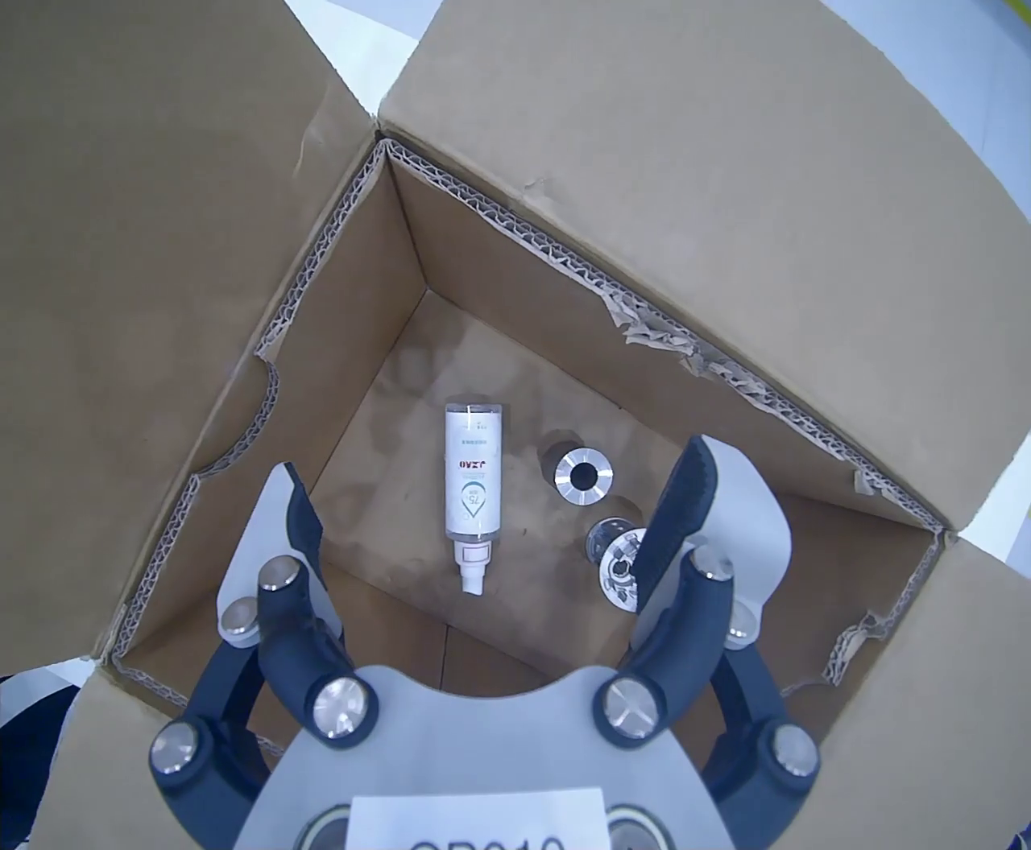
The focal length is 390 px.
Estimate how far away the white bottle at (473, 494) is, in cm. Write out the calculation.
Physical span ≈ 13.5 cm
Opposite edges: (473, 403), (473, 594)
Span in the image = 594 - 403 = 191 px
Depth = focal length * physical span / span in the image = 390 * 13.5 / 191 = 27.6 cm
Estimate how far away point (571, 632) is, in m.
0.32
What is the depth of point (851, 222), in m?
0.16
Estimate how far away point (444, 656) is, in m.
0.28
